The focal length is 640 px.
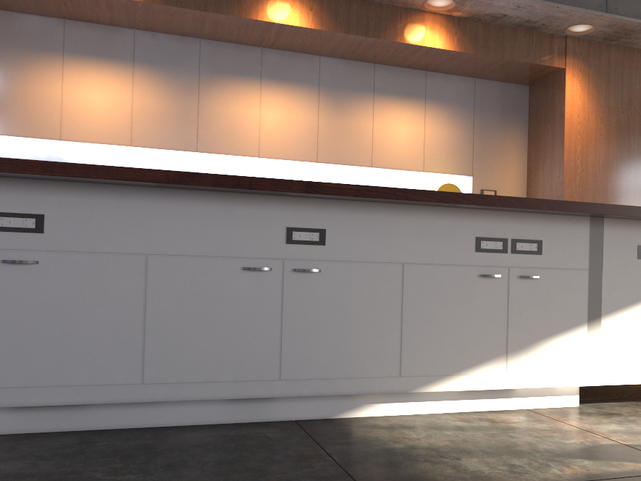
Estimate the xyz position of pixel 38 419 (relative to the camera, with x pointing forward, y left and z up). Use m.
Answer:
(2.38, 1.02, -0.65)

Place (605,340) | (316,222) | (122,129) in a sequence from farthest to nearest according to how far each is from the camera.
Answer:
(122,129)
(605,340)
(316,222)

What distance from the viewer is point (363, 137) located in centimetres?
552

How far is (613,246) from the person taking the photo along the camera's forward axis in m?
3.00

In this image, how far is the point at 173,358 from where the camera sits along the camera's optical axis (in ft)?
8.05

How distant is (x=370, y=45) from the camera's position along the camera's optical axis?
5.15 metres

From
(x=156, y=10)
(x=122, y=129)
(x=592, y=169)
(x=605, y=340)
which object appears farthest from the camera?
(x=592, y=169)

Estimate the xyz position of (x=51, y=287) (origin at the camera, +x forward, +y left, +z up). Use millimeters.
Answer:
(2356, 957, -171)

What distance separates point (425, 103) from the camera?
5.68m

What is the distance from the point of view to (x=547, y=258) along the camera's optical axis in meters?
2.90

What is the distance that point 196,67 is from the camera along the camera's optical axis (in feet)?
17.0

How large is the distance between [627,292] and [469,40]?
115 inches

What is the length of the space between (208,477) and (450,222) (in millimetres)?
1485

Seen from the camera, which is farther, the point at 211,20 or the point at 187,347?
the point at 211,20

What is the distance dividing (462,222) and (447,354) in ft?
1.92

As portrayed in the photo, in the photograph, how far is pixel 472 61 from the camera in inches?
213

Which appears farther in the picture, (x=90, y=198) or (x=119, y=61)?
(x=119, y=61)

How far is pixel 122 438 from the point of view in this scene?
2.30m

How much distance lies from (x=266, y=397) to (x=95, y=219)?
36.5 inches

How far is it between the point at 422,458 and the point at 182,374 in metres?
0.96

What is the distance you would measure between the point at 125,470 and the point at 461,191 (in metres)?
4.13

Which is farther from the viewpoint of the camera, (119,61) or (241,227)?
(119,61)

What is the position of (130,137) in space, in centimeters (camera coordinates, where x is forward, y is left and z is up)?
(503, 143, 77)
